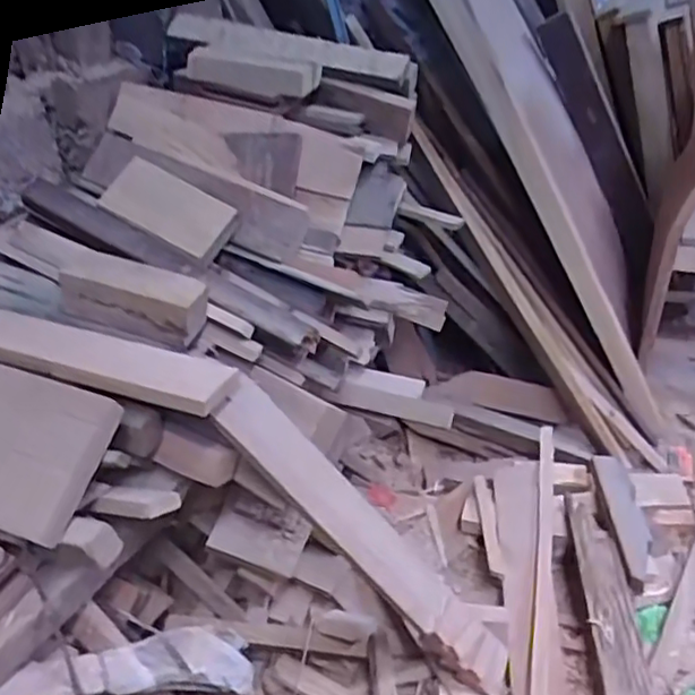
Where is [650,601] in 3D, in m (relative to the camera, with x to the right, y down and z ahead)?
(0.571, 0.479, 1.304)

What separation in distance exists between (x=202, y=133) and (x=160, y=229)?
20.5cm

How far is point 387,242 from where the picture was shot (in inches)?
53.72

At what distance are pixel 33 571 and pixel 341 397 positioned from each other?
547mm

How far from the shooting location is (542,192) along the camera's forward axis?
4.418 ft

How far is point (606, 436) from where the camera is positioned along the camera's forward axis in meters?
1.797

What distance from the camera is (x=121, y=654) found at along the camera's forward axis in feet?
3.163

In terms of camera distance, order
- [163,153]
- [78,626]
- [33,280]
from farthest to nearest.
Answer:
1. [163,153]
2. [33,280]
3. [78,626]

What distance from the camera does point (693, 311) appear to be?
2.393 meters

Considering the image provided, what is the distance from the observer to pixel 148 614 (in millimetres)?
1132

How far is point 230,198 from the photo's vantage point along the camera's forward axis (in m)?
1.183

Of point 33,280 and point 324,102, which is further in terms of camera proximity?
point 324,102

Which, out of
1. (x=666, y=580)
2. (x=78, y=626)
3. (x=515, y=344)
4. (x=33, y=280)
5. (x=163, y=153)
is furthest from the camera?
(x=515, y=344)

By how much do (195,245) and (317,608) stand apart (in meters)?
0.703

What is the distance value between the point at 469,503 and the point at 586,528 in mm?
243

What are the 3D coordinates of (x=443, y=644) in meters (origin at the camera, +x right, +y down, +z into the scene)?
(0.152, 0.473, 1.100)

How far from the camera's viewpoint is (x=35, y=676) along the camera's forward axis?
878 mm

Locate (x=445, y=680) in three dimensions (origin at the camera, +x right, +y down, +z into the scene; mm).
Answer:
(167, 569, 1180)

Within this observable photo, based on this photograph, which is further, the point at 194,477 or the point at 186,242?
the point at 186,242

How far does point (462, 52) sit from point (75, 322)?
79.1 cm

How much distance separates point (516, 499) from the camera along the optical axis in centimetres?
146.2

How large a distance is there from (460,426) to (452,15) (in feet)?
3.073
